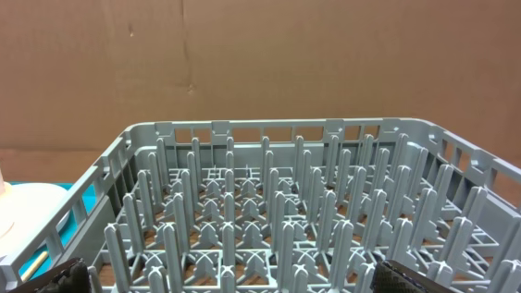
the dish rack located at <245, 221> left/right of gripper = right
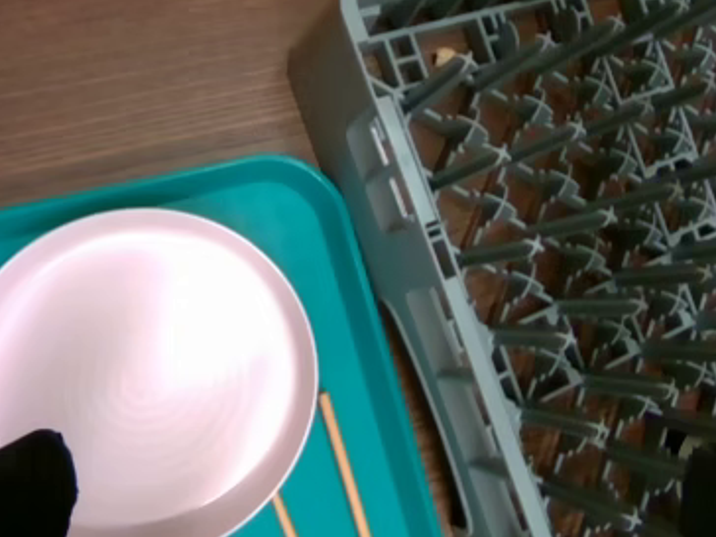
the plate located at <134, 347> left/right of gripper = left
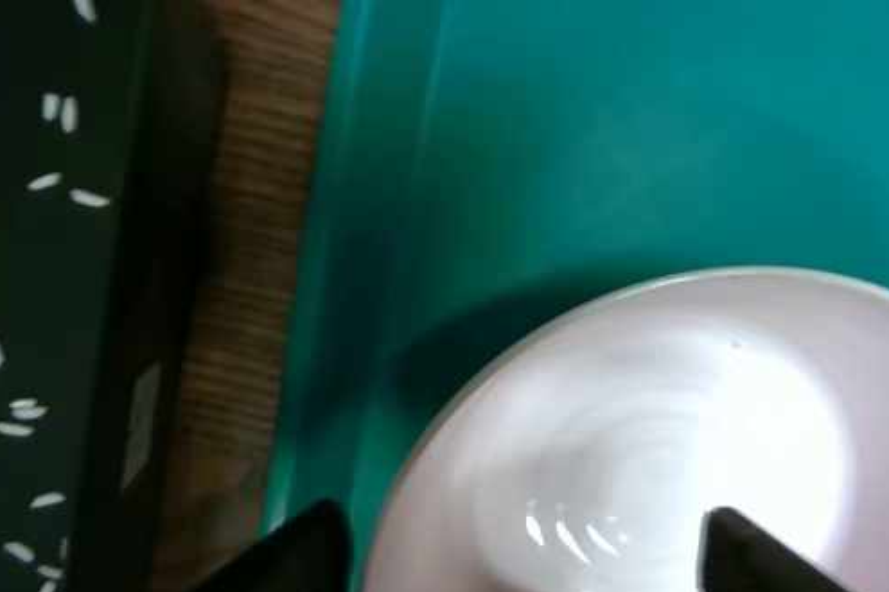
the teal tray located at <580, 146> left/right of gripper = right
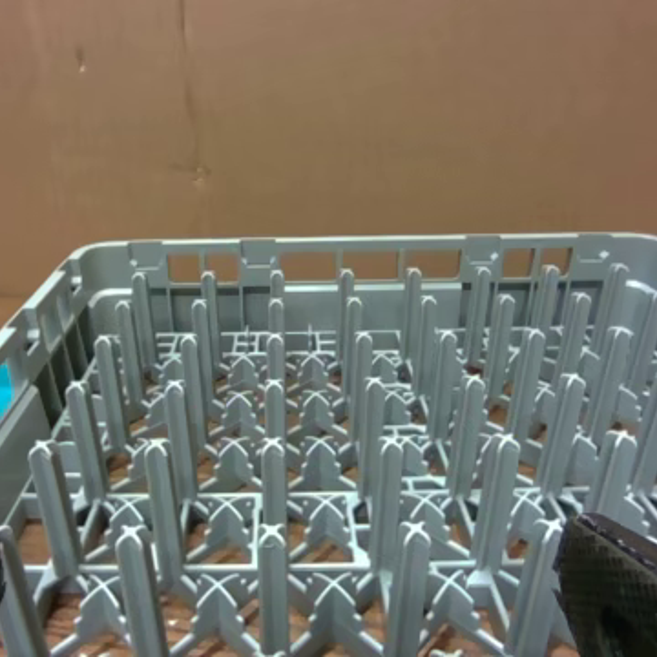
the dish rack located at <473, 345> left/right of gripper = right
